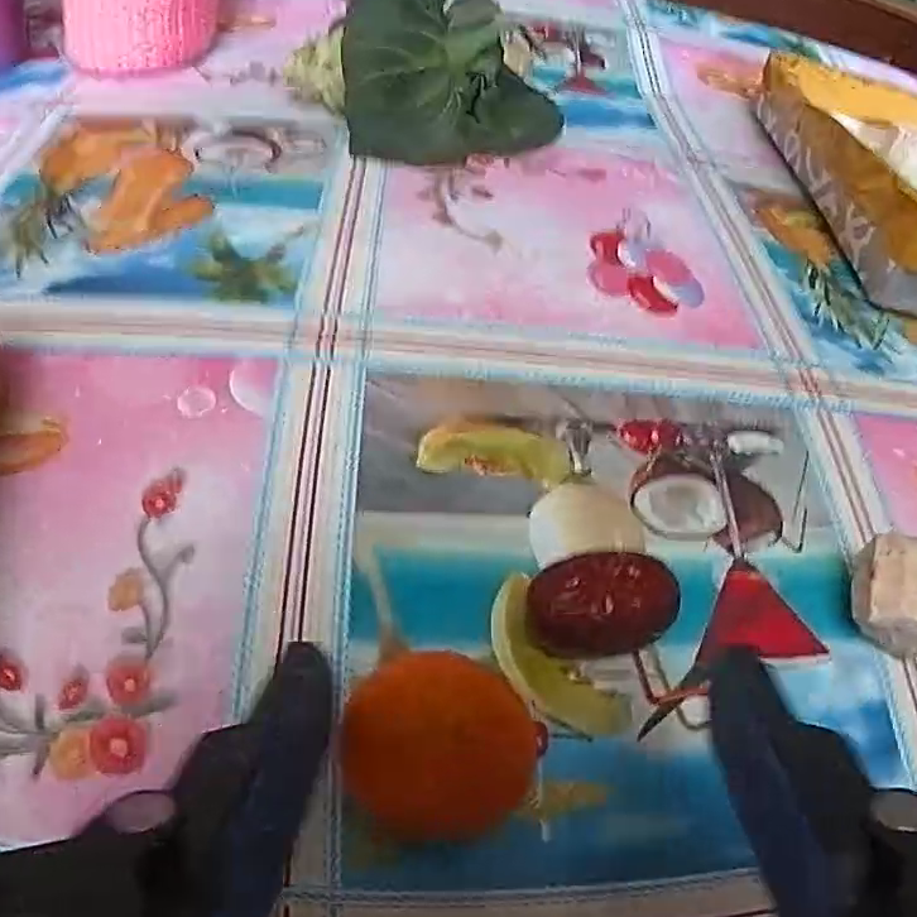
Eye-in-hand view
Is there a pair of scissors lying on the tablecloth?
No, there is no pair of scissors visible on the tablecloth.

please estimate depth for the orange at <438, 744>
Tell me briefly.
Roughly 0.12m from the viewpoint.

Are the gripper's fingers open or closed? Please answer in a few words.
The fingers are open.

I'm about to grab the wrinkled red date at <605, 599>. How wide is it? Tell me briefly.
Looks like 0.02m.

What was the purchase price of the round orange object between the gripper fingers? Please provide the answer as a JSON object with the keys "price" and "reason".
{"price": null, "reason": "The price cannot be determined from the photo."}

